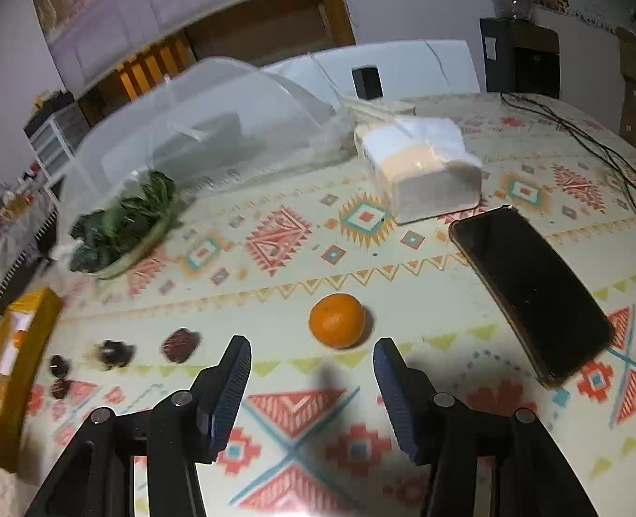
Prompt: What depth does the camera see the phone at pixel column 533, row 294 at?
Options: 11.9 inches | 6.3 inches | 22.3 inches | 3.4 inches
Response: 6.3 inches

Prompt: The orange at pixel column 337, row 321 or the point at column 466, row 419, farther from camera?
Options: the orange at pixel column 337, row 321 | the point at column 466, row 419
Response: the orange at pixel column 337, row 321

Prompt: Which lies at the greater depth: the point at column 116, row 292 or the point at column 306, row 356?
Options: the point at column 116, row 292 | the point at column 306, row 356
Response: the point at column 116, row 292

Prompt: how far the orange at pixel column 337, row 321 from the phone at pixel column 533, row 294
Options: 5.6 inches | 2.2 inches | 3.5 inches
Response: 5.6 inches

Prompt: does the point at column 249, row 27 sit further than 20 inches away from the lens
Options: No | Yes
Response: Yes

